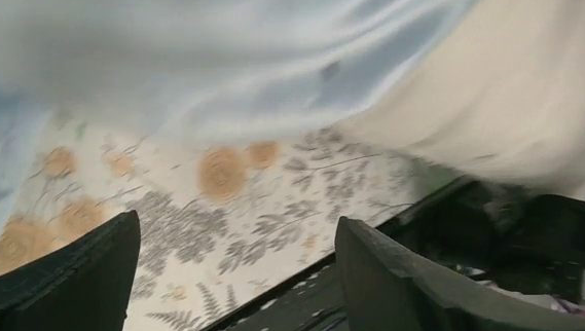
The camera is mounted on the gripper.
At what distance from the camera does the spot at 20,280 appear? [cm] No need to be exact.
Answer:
About 8 cm
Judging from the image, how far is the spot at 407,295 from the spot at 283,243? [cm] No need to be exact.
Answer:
About 29 cm
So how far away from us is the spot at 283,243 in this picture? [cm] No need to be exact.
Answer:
About 37 cm
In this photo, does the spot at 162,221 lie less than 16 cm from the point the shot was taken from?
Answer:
No
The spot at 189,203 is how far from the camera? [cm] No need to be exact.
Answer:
About 31 cm
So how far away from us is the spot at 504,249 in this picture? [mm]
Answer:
About 425 mm
